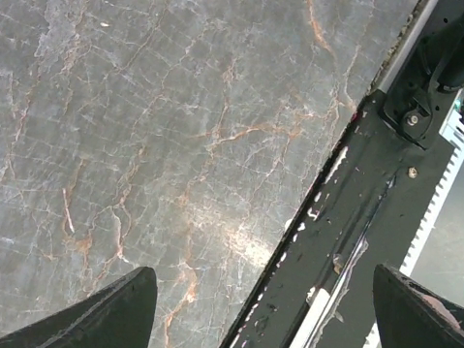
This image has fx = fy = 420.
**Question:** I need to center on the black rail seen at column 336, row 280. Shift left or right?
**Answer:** Hmm, right.

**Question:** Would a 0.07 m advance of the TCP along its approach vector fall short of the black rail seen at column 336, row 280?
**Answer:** Yes.

